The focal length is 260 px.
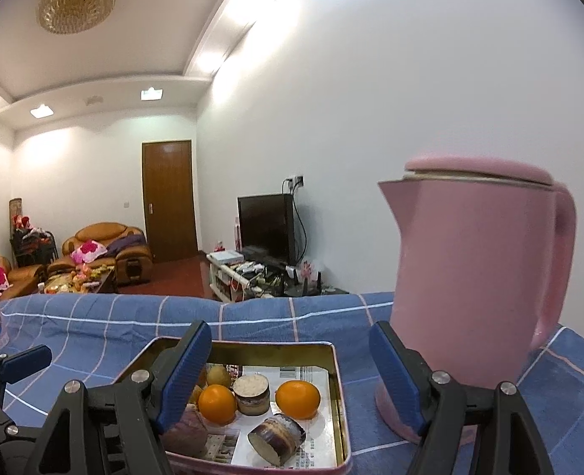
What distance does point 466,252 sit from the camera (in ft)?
0.384

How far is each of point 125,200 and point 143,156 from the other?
0.805 meters

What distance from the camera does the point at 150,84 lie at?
289.9 cm

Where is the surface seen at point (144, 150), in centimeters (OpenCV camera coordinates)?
(-249.2, -152.8, 368.2)

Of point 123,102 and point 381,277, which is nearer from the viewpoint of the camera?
point 381,277

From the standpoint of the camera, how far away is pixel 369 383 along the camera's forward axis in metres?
0.231

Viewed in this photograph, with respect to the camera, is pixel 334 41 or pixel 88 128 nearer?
pixel 334 41

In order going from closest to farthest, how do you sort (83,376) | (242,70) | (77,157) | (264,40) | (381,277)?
(83,376)
(381,277)
(264,40)
(242,70)
(77,157)

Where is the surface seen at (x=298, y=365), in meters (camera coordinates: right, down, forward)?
(0.008, 0.138, 0.254)

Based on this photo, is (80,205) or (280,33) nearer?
(280,33)

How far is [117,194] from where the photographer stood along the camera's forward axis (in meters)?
3.497

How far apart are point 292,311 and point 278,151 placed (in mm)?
1735

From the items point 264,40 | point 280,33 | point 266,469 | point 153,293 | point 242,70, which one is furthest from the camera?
point 153,293

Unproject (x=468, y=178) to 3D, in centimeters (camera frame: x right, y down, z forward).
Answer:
(9.3, -3.3, 11.0)

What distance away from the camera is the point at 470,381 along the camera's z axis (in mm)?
118

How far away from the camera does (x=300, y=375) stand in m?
0.245

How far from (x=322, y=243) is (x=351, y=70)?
3.378ft

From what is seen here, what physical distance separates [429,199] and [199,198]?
4.467 meters

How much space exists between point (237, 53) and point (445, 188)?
3.209m

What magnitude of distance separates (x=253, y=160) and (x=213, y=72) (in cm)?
205.5

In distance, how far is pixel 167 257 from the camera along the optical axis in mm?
4070

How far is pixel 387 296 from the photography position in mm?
317

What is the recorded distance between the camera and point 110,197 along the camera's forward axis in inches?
135.19
